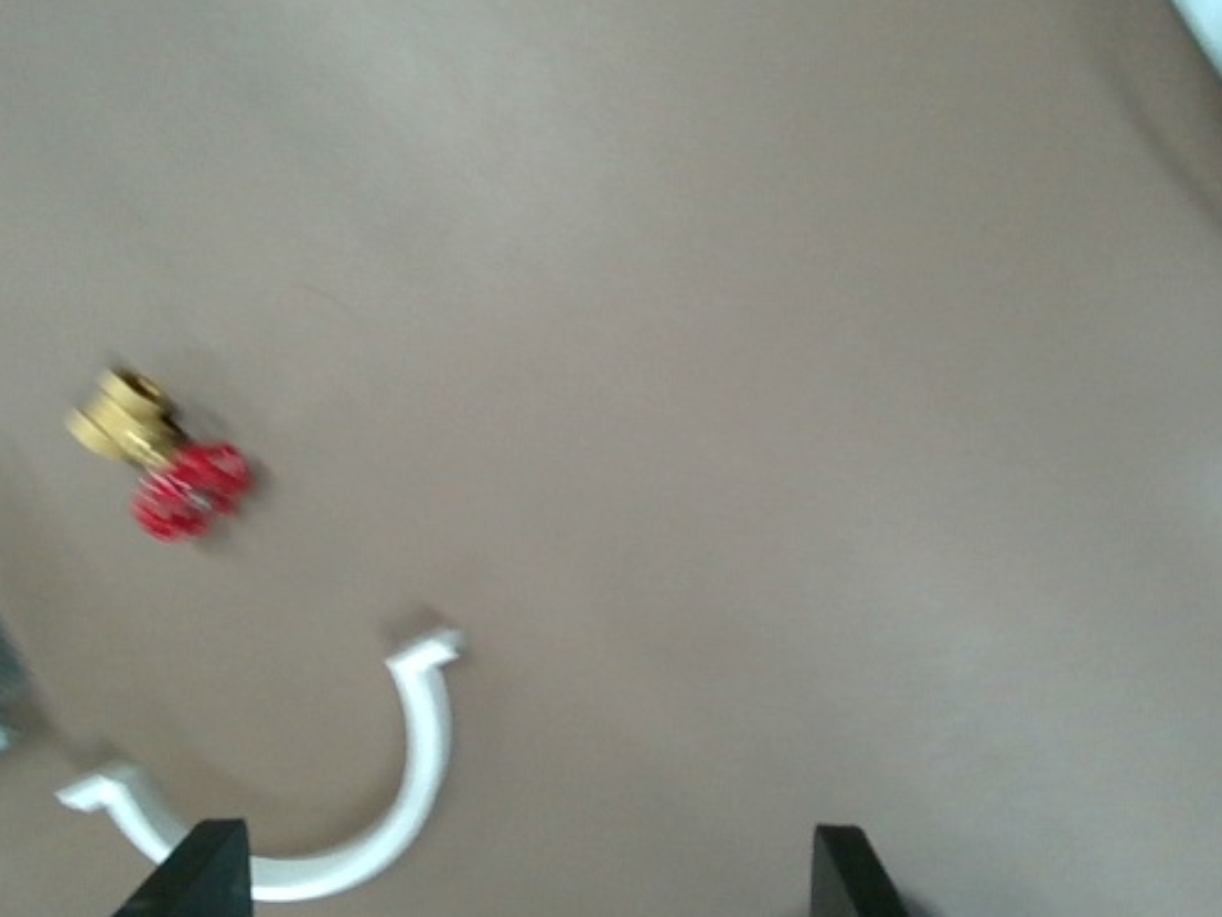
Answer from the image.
How wide should I open the fingers to get around the red handwheel located at 202,485, in m? Format: JSON
=> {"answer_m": 0.051}
the brass valve located at 126,424 how wide
In m, please. Format: JSON
=> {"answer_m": 0.044}
